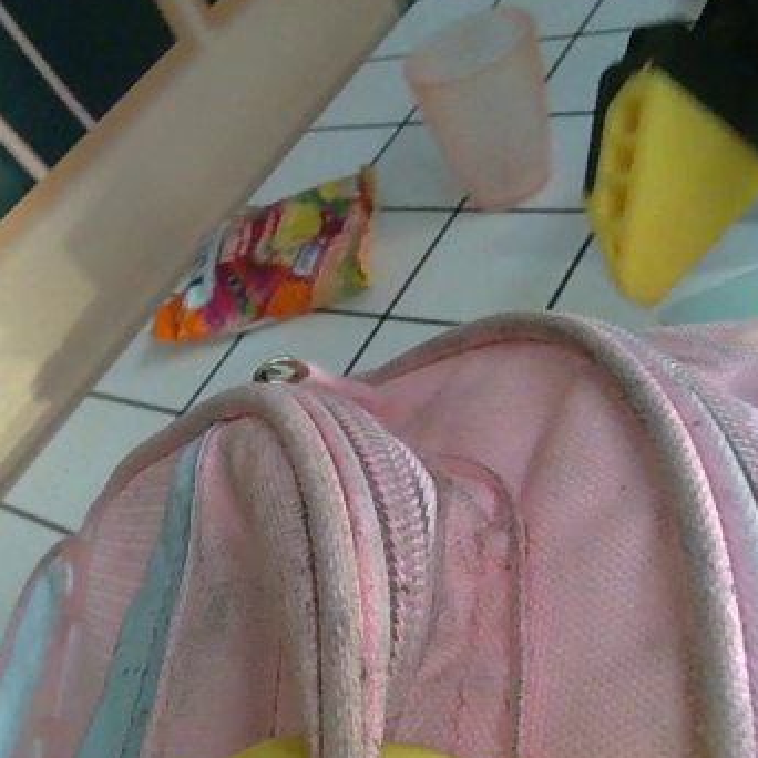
> the pale pink cup, width
Answer in centimeters. Tell me briefly.
Looks like 6.8 centimetres.
> I want to know how far the white tiled counter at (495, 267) is from the camera. Answer in centimeters. Answer in a sentence.
I'd estimate 51.8 centimetres.
> depth from camera for the pale pink cup
Answer in centimeters. Answer in a sentence.
The camera is 48.8 centimetres from the pale pink cup.
> Please, the length of the bright snack packet? Answer in centimeters. Tell me briefly.
14.6 centimetres.
> What is the direct line distance between the student bag at (650, 601) and the bright snack packet at (267, 264)? Answer in centimeters. Tell me briefly.
Around 49.5 centimetres.
